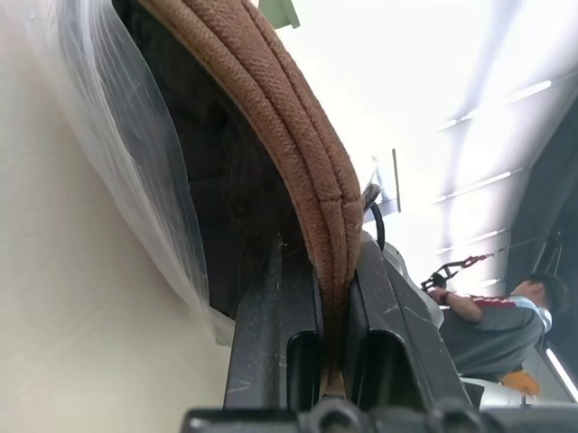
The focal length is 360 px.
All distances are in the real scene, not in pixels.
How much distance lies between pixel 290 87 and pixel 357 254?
0.034 m

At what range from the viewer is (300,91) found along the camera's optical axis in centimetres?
6.3

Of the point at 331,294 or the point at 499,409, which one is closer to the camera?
the point at 499,409

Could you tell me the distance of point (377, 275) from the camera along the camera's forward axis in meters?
0.070

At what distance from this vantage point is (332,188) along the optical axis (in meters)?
0.063

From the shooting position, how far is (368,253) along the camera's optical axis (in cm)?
7.6

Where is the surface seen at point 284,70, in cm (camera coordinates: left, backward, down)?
(0.1, -6.2, -2.6)

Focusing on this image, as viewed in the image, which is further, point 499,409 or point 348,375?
point 348,375

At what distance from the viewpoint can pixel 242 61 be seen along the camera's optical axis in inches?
2.40

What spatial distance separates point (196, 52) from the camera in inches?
2.44

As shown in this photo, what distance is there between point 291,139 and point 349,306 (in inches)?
1.33

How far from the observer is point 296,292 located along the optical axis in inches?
2.57

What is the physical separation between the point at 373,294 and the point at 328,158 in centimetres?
2.7

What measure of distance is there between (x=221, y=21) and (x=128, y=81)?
0.062 m

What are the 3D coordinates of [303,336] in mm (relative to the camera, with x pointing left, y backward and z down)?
(-2, -60, 20)

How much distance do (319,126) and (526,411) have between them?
5.3cm

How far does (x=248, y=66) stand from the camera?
6.1 cm

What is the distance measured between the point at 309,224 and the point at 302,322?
1.7 centimetres

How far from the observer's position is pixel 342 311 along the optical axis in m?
0.072

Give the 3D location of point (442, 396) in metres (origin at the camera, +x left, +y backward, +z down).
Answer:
(-0.024, -0.055, 0.028)
